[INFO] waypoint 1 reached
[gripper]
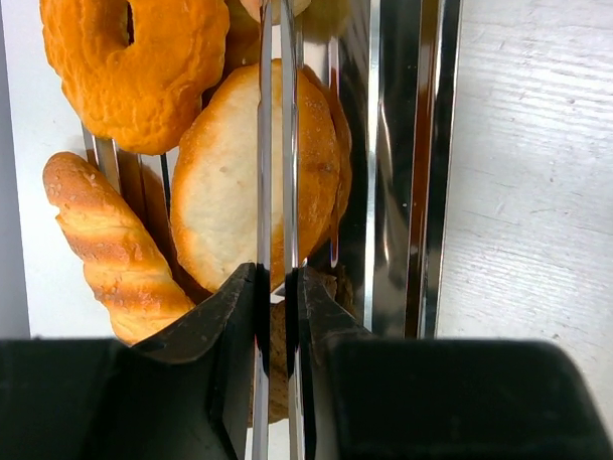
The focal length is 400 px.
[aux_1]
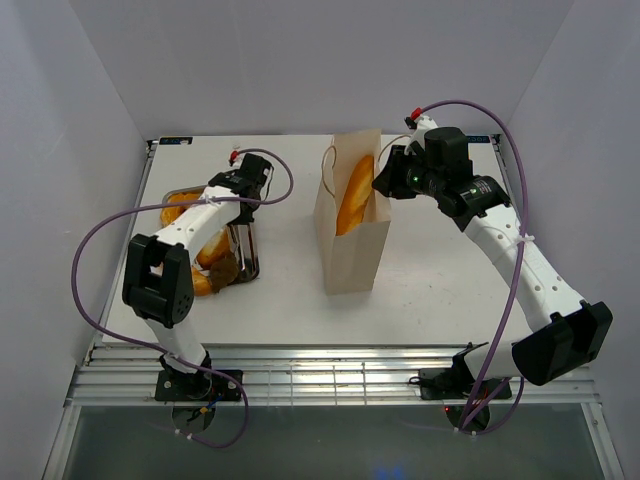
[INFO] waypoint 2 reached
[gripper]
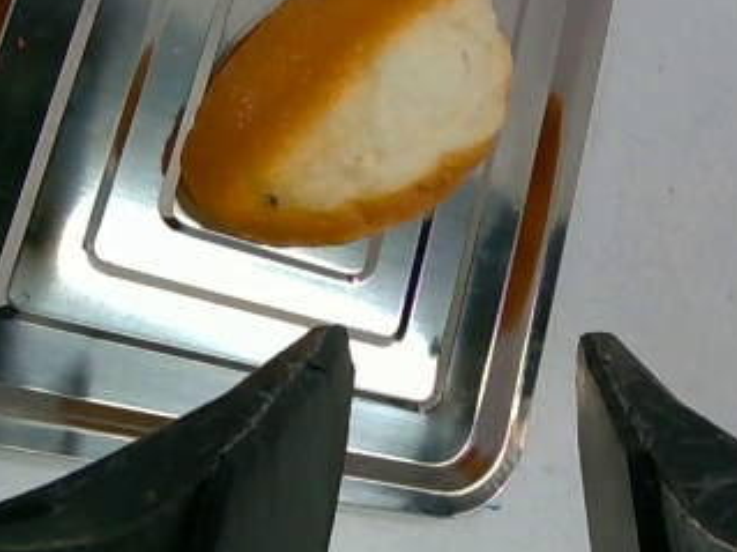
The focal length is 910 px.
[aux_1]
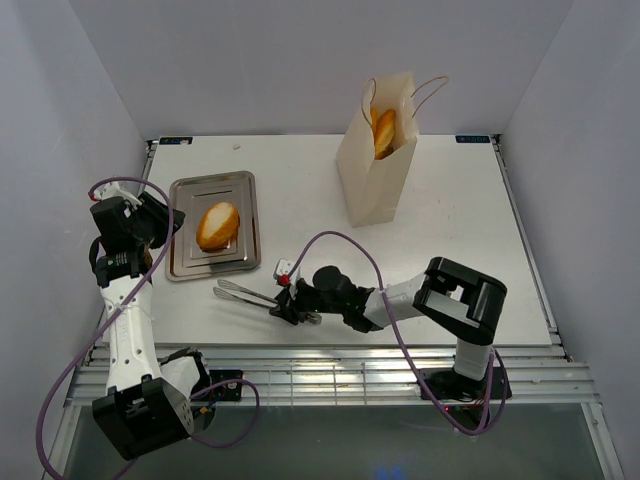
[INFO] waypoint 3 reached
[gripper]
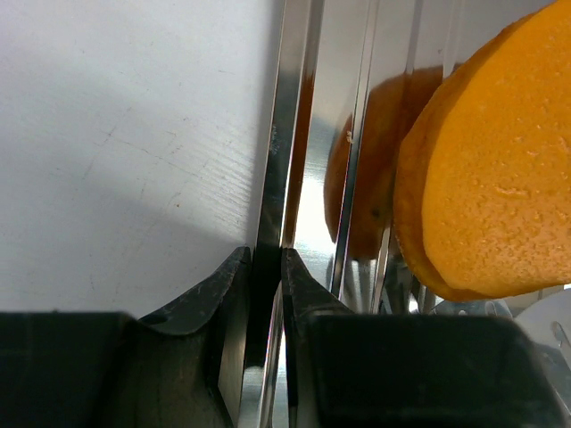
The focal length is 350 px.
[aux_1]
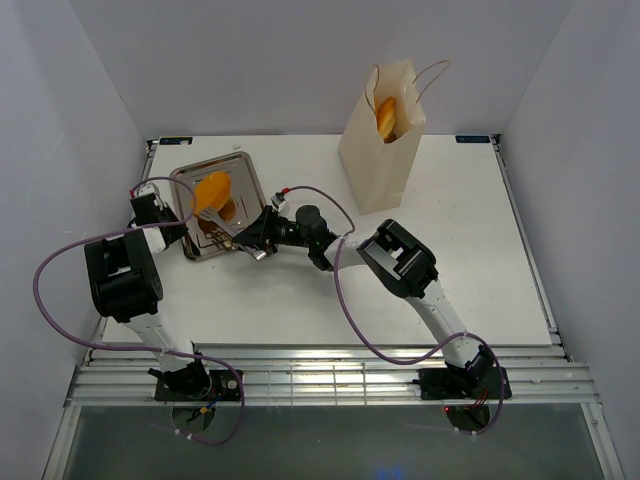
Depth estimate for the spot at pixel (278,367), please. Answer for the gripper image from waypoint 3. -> 6 inches
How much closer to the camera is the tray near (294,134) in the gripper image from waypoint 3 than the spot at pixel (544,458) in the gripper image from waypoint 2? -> 11 inches
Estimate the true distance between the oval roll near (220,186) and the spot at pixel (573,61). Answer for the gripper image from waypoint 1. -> 7 inches
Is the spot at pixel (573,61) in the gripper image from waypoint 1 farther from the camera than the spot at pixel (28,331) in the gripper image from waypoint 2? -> no
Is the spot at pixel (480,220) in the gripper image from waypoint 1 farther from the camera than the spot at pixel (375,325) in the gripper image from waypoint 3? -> yes
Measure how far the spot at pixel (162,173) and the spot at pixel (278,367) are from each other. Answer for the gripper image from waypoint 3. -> 4 inches
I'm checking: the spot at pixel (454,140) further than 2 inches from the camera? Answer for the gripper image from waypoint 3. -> yes
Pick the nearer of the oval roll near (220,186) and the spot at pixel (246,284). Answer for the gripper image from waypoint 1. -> the spot at pixel (246,284)
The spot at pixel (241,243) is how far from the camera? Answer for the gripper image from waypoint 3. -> 6 inches
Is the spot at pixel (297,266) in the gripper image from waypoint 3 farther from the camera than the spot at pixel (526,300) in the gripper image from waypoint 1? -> no
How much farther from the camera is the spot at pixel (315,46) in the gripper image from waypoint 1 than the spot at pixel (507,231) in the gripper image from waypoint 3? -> 4 inches
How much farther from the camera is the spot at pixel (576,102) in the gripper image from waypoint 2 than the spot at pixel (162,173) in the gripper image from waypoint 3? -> 11 inches
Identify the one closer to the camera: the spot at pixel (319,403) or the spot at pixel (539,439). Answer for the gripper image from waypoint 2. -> the spot at pixel (319,403)
